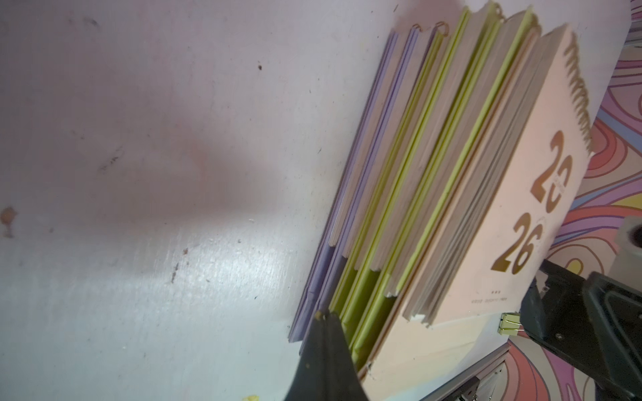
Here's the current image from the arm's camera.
### Which is the far one, the surface at (410, 147) or the surface at (95, 146)?
the surface at (410, 147)

### dist the surface at (95, 146) to the surface at (228, 95)?
approximately 2.1 inches

### How far does the surface at (228, 95) lie from the point of view of this shot?
approximately 4.1 inches

### How far from the camera would you say the surface at (372, 332) is?
approximately 4.9 inches

### Where along the depth axis is the surface at (465, 30), counting from the camera?
approximately 4.4 inches

### Camera distance of the surface at (429, 88)?
approximately 4.8 inches

### Find the distance between the surface at (475, 232) and the surface at (465, 30).
approximately 3.7 inches

